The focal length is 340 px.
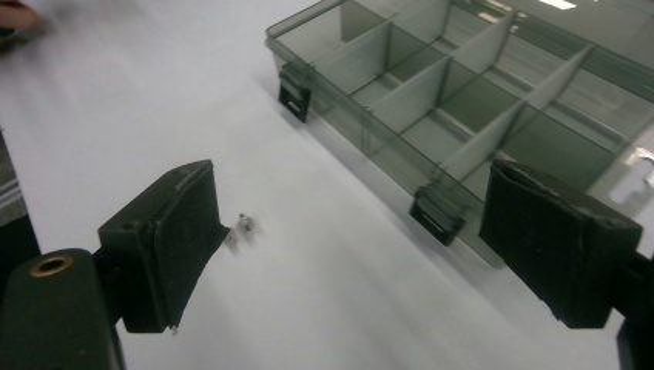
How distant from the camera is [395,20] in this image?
0.212 meters

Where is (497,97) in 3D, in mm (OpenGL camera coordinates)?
(92, 47, -179)

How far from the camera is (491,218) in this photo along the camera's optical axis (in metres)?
0.099

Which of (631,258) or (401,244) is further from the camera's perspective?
(401,244)

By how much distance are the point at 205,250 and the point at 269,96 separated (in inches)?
6.72

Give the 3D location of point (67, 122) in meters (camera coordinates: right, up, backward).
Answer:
(-0.194, 0.048, -0.249)

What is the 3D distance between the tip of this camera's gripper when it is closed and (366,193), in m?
0.084

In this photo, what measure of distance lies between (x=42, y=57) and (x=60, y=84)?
0.161 feet

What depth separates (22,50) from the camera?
0.996ft

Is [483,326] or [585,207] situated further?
[483,326]

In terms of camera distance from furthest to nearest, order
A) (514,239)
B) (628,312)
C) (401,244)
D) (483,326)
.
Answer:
1. (401,244)
2. (483,326)
3. (514,239)
4. (628,312)

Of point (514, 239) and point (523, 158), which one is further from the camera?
point (523, 158)

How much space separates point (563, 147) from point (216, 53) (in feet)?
0.826

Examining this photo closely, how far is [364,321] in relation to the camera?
0.519 feet

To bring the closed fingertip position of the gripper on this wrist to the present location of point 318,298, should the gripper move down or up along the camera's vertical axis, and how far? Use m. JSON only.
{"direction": "down", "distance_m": 0.048}

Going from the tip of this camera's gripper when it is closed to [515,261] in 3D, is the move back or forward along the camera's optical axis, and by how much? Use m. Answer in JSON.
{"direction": "back", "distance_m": 0.021}

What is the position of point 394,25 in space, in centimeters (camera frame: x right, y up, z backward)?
(4.3, 10.0, -20.8)

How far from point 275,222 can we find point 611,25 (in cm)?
28.8

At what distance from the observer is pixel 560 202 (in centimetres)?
7.6

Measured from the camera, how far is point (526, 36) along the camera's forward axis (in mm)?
212

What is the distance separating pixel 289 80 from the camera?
20.7 cm

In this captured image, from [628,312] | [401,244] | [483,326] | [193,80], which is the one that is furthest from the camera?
[193,80]

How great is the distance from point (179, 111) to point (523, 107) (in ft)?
0.723

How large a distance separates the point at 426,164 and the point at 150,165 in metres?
0.175

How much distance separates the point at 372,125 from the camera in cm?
17.4

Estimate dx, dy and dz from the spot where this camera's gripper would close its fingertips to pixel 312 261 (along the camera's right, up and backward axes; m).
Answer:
(-0.016, -0.032, -0.065)

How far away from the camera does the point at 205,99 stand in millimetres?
247
